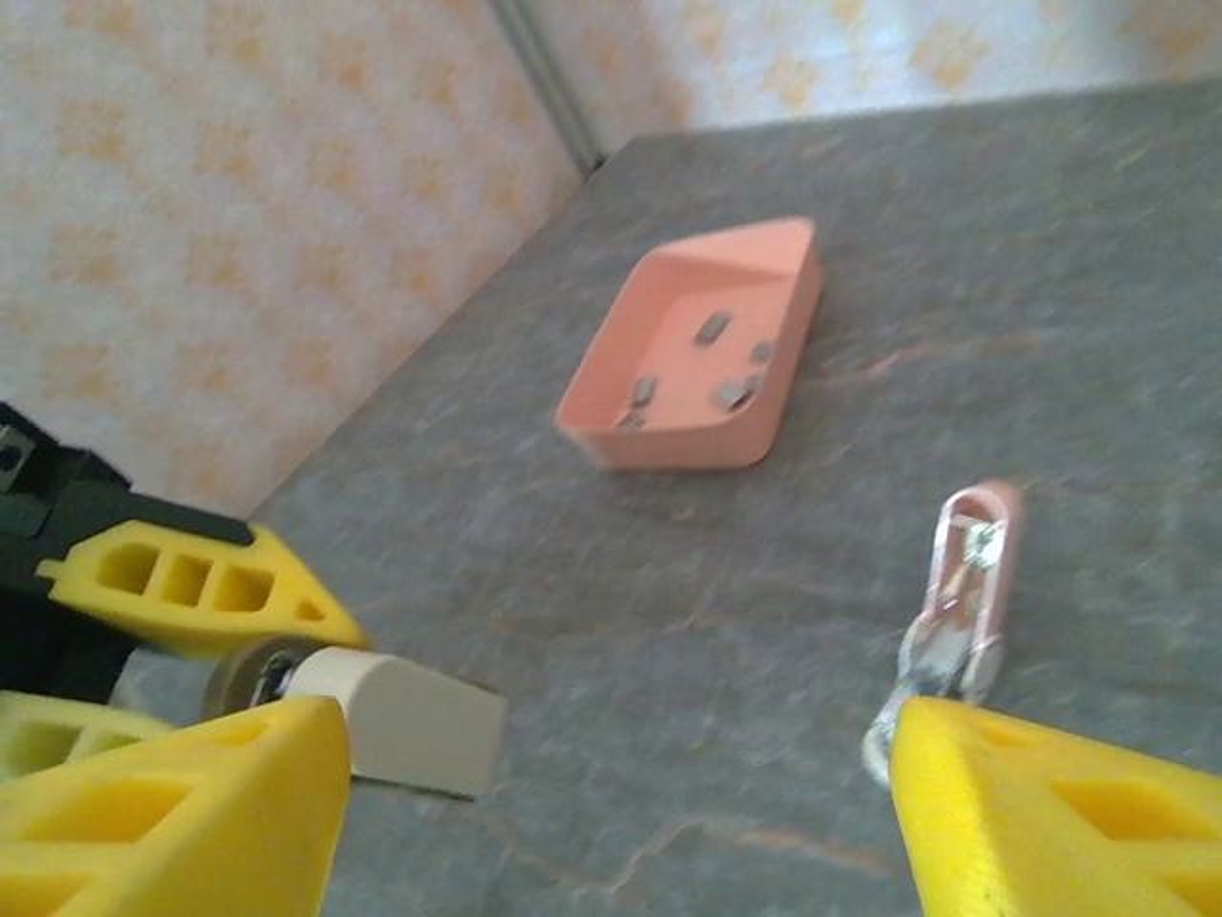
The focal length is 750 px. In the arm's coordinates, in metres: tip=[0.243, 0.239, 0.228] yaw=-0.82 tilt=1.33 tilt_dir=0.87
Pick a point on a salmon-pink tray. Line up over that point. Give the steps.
Salmon-pink tray: pixel (659, 436)
Going straight down, the gripper lands: below the picture
Offset right in the picture ≈ -0.056 m
Offset up in the picture ≈ 0.266 m
Picture right, in the arm's axes = (cos(yaw), sin(yaw)) = (cos(-0.82), sin(-0.82)) = (0.682, -0.731)
Picture up, in the arm's axes = (-sin(yaw), cos(yaw)) = (0.731, 0.682)
Move = offset right × picture right + offset up × picture up = -0.056 × (0.682, -0.731) + 0.266 × (0.731, 0.682) = (0.156, 0.222) m
New position = tip + move = (0.243, 0.239) + (0.156, 0.222) = (0.399, 0.461) m
Length of the move = √(0.156² + 0.222²) = 0.271 m
Lined up to begin with (within 0.02 m)? 0.271 ≥ 0.02, so no
